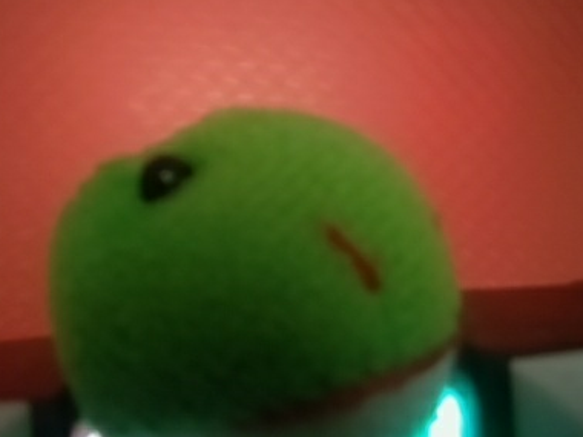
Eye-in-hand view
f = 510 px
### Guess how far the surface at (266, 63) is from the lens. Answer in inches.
7.5 in

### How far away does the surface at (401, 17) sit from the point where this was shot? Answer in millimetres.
195 mm

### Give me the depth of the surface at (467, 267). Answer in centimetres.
20.8 cm

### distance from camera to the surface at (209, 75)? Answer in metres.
0.188 m

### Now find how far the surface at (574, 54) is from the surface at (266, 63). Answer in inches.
5.1 in

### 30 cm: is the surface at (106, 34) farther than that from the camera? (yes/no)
no

